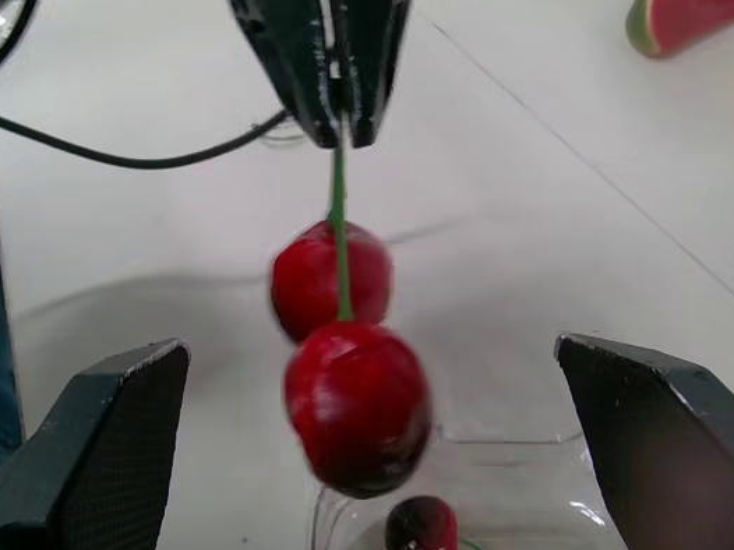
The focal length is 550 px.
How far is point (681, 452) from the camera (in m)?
0.068
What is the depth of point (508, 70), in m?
0.443
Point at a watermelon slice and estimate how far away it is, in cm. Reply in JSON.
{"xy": [677, 9], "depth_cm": 44.2}
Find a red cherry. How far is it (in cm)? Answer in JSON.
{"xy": [357, 397], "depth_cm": 8.0}
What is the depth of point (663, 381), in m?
0.071
